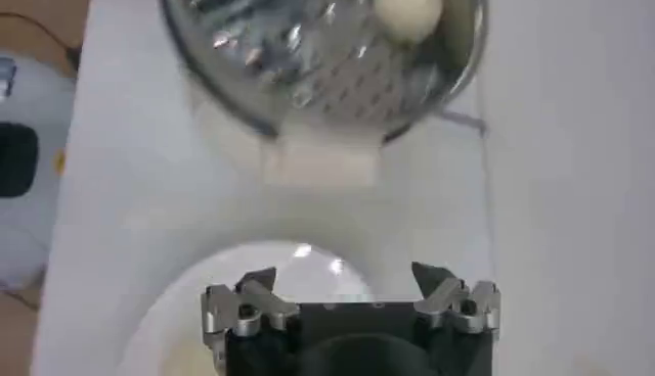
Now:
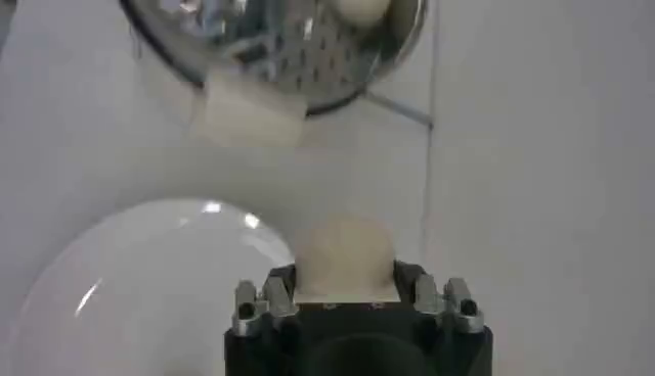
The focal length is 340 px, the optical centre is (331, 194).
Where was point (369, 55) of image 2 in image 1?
[424, 70]
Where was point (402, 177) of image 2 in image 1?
[462, 186]
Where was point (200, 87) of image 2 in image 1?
[272, 136]
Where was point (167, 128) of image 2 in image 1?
[229, 173]
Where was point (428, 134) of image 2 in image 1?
[481, 137]
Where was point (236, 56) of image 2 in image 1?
[300, 98]
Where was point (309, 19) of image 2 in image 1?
[362, 46]
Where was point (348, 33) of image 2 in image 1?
[401, 51]
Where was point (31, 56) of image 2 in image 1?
[100, 125]
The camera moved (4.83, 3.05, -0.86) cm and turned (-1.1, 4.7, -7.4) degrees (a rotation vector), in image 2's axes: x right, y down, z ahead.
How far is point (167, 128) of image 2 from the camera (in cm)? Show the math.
Same point in image 1: (229, 173)
Lens distortion: small
With the camera's turn undone = (229, 173) rotated by (1.1, -4.7, 7.4) degrees = (202, 151)
Disparity in x = 202 - 167 = 35 px
Pixels from centre = 202 - 331 = -129 px
Depth = (focal length * move right - pixels from centre * move ahead) / disparity = (340 * 4.83 - (-129) * (-0.86)) / 35 = (1642.2 - 110.94) / 35 = 1531.26 / 35 = 43.8 cm
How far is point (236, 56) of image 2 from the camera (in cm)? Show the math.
Same point in image 1: (300, 98)
Lens distortion: small
With the camera's turn undone = (300, 98) rotated by (1.1, -4.7, 7.4) degrees = (285, 85)
Disparity in x = 285 - 236 = 49 px
Pixels from centre = 285 - 331 = -46 px
Depth = (focal length * move right - pixels from centre * move ahead) / disparity = (340 * 4.83 - (-46) * (-0.86)) / 49 = (1642.2 - 39.56) / 49 = 1602.64 / 49 = 32.7 cm
